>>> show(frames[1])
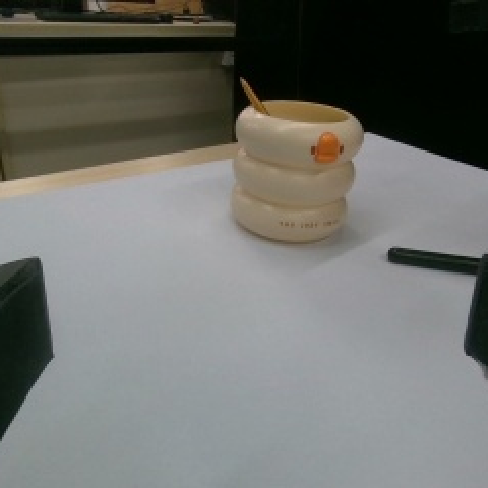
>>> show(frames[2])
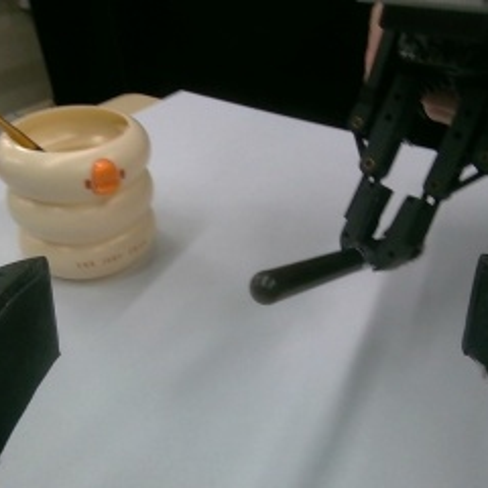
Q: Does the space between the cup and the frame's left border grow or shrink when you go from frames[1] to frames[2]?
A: Shrink
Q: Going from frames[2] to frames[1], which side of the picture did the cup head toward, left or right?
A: Right
